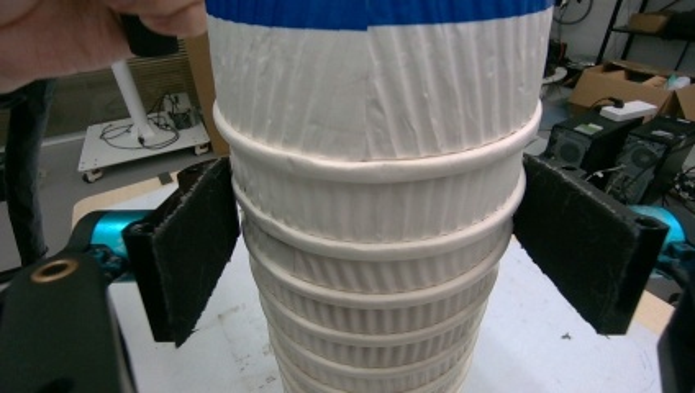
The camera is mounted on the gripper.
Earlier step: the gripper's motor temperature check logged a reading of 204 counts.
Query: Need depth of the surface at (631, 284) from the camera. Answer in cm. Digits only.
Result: 7.0
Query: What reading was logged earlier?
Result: 204 counts
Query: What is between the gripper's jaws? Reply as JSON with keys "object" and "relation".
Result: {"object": "stack of paper cups", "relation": "between the gripper's jaws"}
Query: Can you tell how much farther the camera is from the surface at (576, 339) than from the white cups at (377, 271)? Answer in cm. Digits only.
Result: 27.7
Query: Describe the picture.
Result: A gripper with two black pads is around a tall stack of white ribbed cups above a white tabletop, with a hand at the top left and boxes and electronics in the background.
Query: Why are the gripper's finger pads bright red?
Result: The gripper's finger pads aren't red; they are black.
